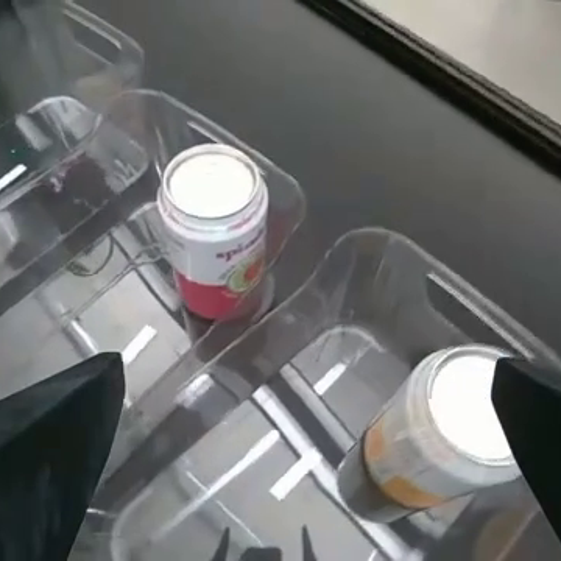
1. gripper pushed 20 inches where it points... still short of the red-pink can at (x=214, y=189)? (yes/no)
no
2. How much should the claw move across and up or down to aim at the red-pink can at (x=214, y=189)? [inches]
left: 1.5, up: 0.2
